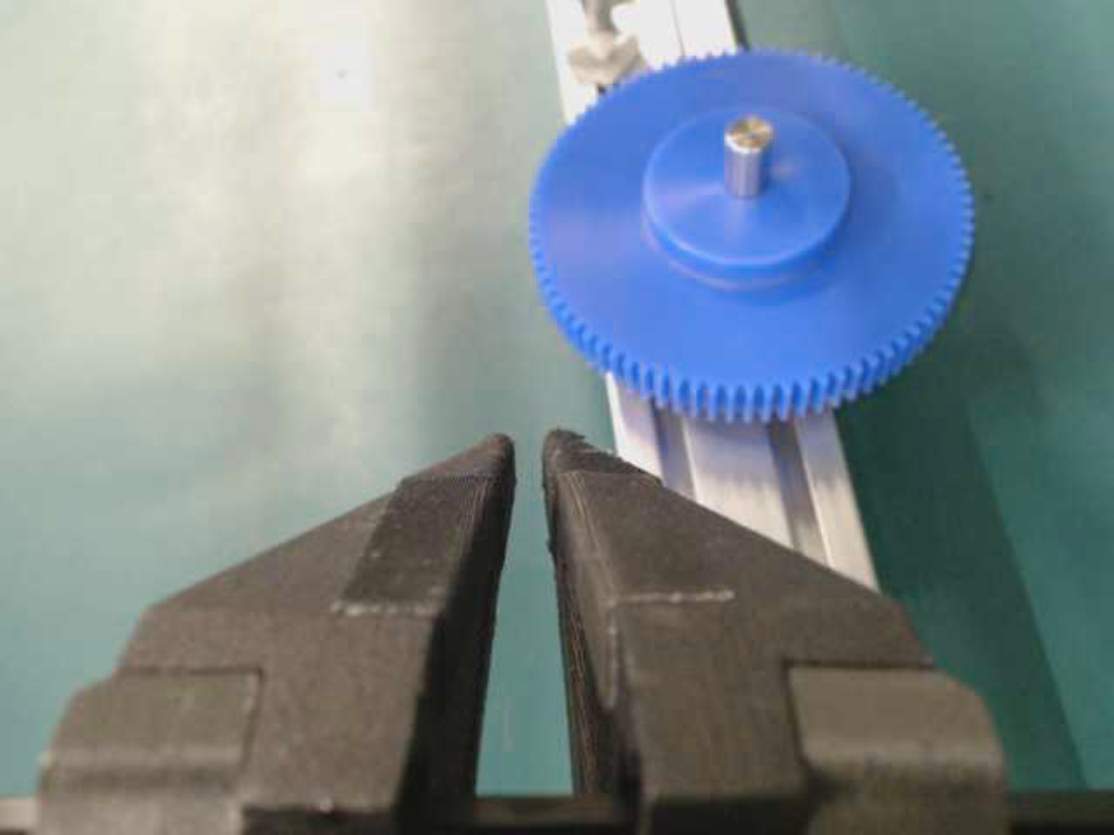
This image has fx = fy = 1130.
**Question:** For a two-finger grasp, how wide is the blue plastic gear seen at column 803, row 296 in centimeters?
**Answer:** A gripper closing on the blue plastic gear seen at column 803, row 296 needs an opening of about 11.7 cm.

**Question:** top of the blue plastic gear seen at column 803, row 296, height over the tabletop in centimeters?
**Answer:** Measured up from the tabletop, the highest point of the blue plastic gear seen at column 803, row 296 is at 6.0 cm.

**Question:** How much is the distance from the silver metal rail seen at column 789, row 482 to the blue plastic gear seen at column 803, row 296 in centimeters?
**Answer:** distance from the silver metal rail seen at column 789, row 482 to the blue plastic gear seen at column 803, row 296 is roughly 4.9 cm

